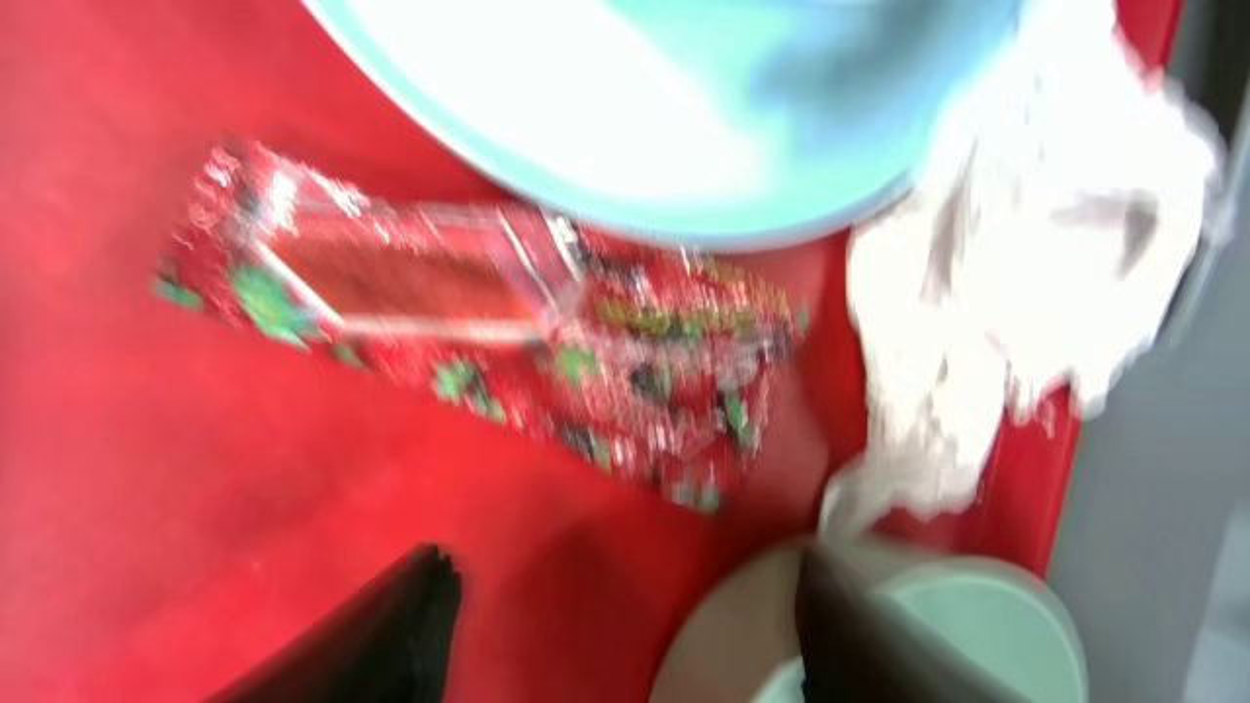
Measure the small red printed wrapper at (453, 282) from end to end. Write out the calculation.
Physical size: about 13.4 cm
Edges: (197, 180), (766, 408)
Size in pixels = sqrt((766 - 197)^2 + (408 - 180)^2) = 613 px
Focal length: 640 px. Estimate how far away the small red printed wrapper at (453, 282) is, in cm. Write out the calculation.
Distance = focal length * physical size / size in pixels = 640 * 13.4 / 613 = 14.0 cm
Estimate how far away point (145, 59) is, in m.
0.113
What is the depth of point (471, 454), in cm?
14.4
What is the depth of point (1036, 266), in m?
0.164
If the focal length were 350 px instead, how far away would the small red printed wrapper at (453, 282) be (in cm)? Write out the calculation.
Distance = focal length * physical size / size in pixels = 350 * 13.4 / 613 = 7.7 cm
